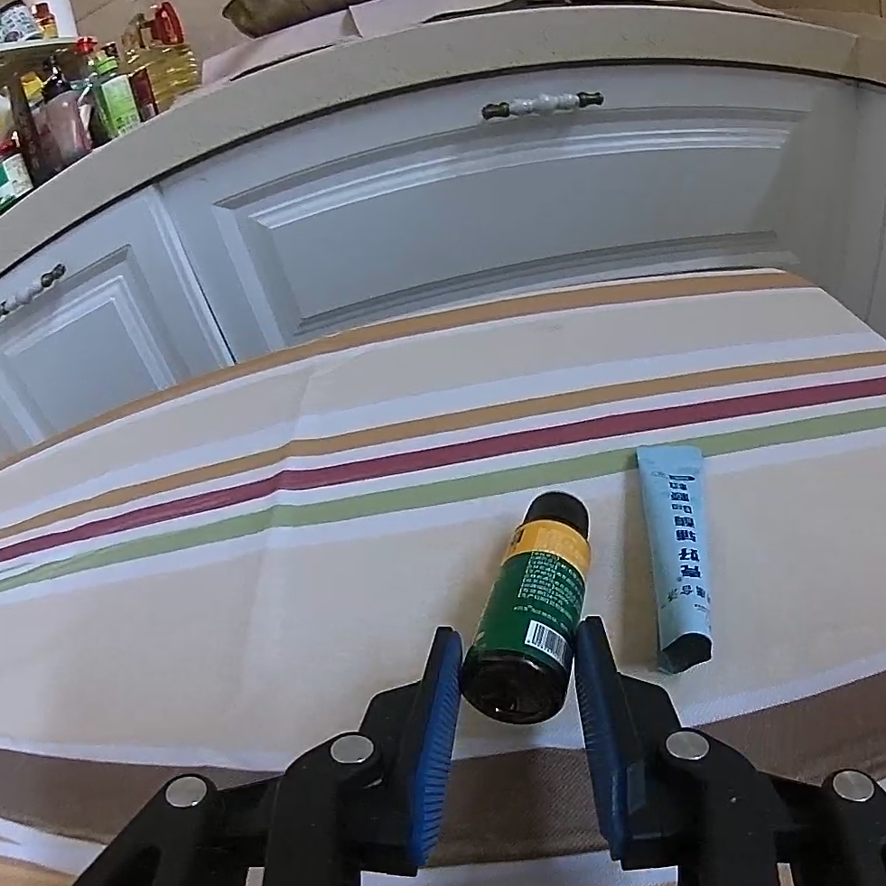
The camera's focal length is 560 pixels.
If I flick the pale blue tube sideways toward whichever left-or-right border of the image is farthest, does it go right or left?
left
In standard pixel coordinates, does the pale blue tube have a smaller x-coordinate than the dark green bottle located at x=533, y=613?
no
